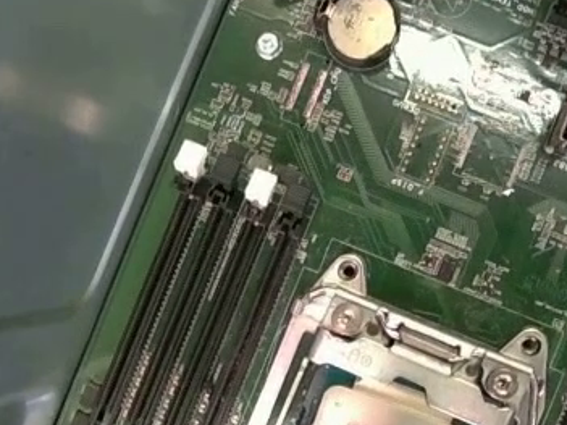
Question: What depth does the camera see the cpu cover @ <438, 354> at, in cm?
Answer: Roughly 17 centimeters from the viewpoint.

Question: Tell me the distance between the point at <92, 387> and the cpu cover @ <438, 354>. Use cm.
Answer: Looks like 10 centimeters.

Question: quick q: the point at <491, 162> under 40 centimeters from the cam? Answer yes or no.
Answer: Yes

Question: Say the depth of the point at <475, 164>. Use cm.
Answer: It's 18 centimeters away.

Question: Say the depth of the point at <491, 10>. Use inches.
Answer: 7 inches from the camera.

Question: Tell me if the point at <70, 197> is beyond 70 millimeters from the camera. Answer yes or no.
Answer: Yes

